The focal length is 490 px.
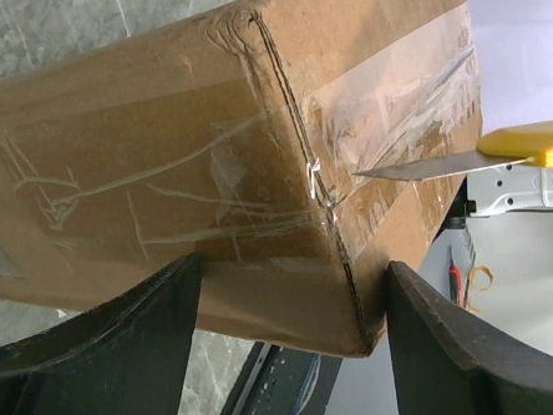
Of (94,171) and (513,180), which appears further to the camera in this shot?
(513,180)

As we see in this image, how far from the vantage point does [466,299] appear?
1.076 meters

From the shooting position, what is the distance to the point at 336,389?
0.557 metres

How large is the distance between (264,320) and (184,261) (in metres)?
0.031

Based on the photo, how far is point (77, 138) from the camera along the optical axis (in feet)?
0.489

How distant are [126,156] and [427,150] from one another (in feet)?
0.335

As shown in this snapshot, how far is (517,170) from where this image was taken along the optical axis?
1.596 ft

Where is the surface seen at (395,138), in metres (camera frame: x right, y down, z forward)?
(0.038, -0.022, 0.152)

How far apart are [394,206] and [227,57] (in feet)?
0.233

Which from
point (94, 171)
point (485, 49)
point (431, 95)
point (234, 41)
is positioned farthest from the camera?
point (485, 49)

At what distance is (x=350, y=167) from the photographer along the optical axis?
12.8 cm

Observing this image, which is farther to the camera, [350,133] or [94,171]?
[94,171]

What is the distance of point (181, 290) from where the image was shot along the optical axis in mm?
129

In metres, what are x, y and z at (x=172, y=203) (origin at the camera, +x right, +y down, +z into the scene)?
(-0.029, -0.001, 0.142)

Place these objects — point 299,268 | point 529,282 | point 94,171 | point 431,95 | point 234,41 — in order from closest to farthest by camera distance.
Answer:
point 234,41 → point 299,268 → point 94,171 → point 431,95 → point 529,282

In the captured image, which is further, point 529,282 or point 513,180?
point 529,282

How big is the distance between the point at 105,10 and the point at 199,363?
26.2 centimetres

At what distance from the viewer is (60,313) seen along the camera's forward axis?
0.293 m

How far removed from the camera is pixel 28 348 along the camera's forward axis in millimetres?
82

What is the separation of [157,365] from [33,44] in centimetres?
24.1

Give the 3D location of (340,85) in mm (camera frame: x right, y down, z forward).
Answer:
(17, -32, 126)

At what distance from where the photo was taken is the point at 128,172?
14.5 centimetres

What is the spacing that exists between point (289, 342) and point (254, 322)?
13 millimetres
